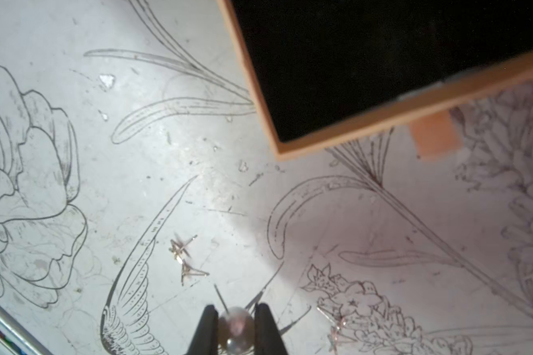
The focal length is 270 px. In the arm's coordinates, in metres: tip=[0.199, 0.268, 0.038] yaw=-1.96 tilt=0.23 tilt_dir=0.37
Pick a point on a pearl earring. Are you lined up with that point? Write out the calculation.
Pearl earring: pixel (236, 331)
Where the gripper would land: (237, 320)
Error right in the image ≈ 0.000 m
Error up in the image ≈ -0.002 m
Image right, in the arm's axes = (cos(yaw), sin(yaw)) = (cos(-1.96), sin(-1.96)) = (-0.379, -0.925)
Image up, in the arm's axes = (-sin(yaw), cos(yaw)) = (0.925, -0.379)
Move = error right × image right + error up × image up = 0.000 × (-0.379, -0.925) + (-0.002) × (0.925, -0.379) = (-0.002, 0.001) m
Goal = tip + move = (0.199, 0.268) + (-0.002, 0.001) = (0.197, 0.269) m
Length of the move = √((-0.002)² + 0.001²) = 0.002 m
Lined up (within 0.02 m)? 0.002 < 0.02, so yes
